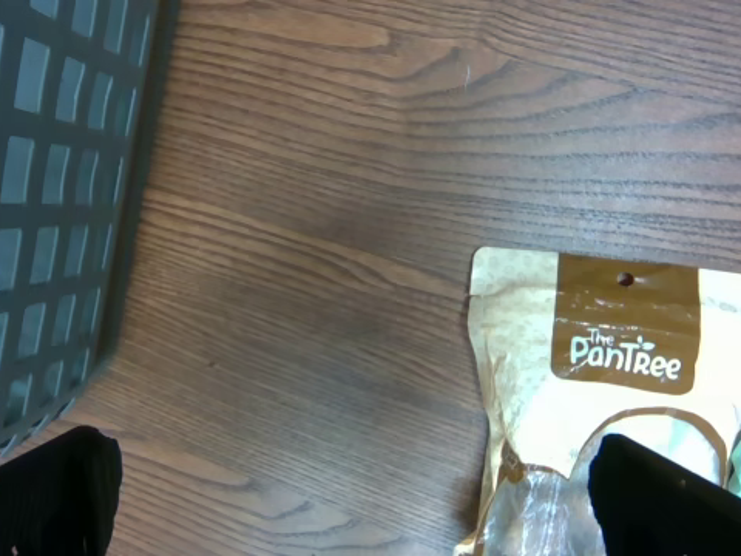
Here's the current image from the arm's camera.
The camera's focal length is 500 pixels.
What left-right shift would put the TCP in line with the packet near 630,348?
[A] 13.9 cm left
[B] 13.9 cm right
[B] 13.9 cm right
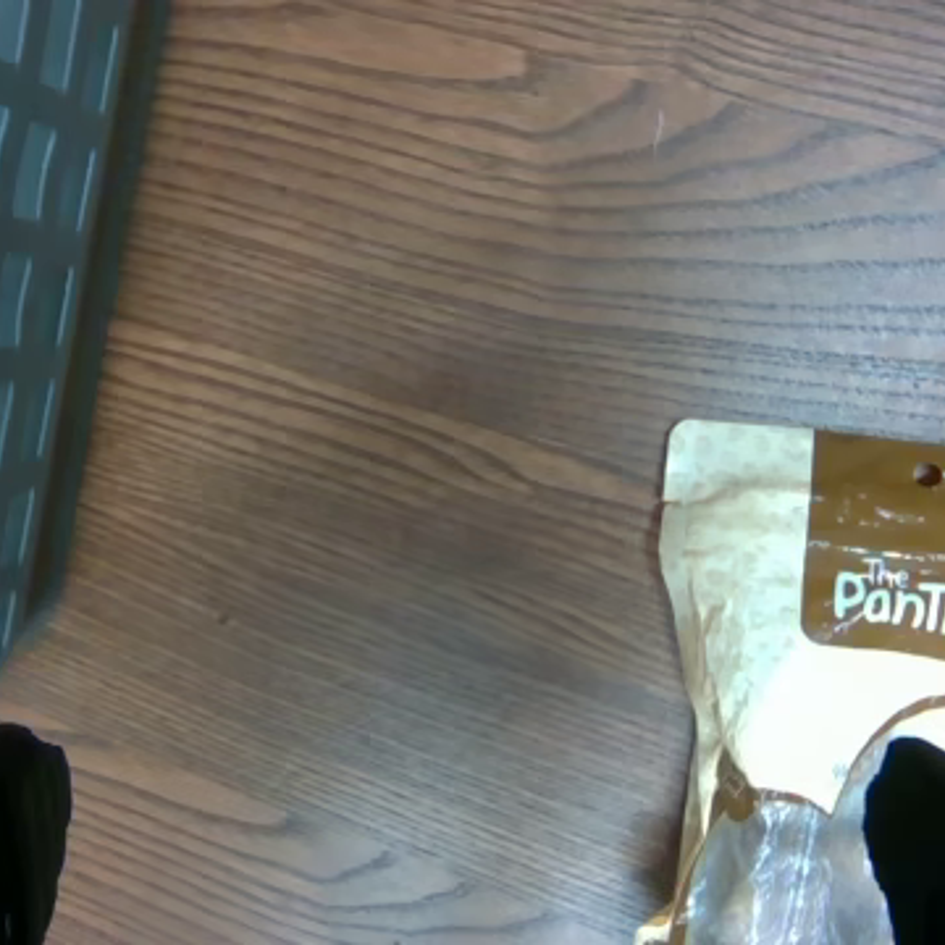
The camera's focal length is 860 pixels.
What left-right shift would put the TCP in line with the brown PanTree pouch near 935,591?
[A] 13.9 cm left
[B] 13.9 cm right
[B] 13.9 cm right
